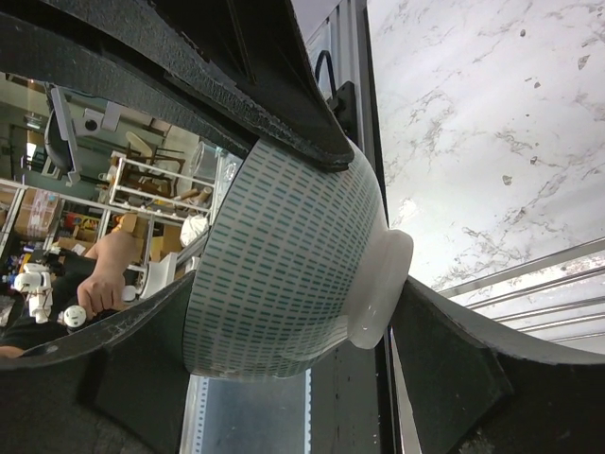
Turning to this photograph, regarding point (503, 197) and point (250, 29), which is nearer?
point (250, 29)

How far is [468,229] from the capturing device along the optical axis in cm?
34.0

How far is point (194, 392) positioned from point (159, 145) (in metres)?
4.58

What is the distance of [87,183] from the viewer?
13.116 feet

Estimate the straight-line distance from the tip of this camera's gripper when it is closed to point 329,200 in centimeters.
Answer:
4.9

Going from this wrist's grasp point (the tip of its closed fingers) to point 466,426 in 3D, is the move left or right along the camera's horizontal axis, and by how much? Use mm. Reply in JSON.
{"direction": "right", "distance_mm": 38}

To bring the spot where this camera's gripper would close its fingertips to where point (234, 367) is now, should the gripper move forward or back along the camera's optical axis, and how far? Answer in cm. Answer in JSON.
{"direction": "back", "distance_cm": 3.3}

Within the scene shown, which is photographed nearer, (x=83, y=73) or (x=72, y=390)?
(x=72, y=390)

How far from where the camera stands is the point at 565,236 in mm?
270

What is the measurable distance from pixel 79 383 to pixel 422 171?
39.4 centimetres

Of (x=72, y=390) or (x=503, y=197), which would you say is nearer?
(x=72, y=390)

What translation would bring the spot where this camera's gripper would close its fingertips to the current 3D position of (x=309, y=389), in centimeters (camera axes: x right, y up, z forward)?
(1.3, -18.5, 32.0)

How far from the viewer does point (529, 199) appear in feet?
0.98

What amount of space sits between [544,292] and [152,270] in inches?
43.40

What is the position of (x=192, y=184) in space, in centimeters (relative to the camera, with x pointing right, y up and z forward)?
(-130.5, 51.3, 444.5)

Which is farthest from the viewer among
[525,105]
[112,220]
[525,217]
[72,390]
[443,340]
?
[112,220]

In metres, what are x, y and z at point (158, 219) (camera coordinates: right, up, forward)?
(-1.443, 0.078, 3.734)

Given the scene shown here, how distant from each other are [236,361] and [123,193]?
14.152 feet

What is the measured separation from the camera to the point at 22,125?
407.4cm

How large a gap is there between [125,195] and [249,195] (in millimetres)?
4312

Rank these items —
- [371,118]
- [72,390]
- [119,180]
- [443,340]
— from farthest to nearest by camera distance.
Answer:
[119,180] → [371,118] → [443,340] → [72,390]

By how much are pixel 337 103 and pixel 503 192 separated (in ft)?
1.02

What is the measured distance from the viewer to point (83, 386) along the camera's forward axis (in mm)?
65

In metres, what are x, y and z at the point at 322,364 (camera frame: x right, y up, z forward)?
(0.027, -0.170, 0.460)

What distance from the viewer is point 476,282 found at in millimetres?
320

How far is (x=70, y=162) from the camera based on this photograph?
615 mm

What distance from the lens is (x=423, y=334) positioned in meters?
0.11
